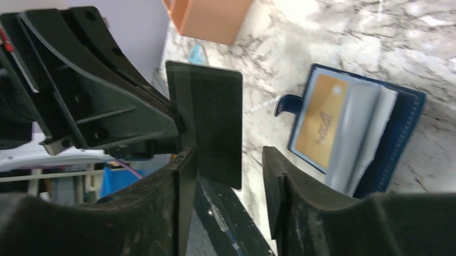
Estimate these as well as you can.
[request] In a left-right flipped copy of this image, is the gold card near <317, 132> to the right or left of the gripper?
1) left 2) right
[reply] 1) left
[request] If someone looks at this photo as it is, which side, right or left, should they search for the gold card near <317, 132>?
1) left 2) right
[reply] 2) right
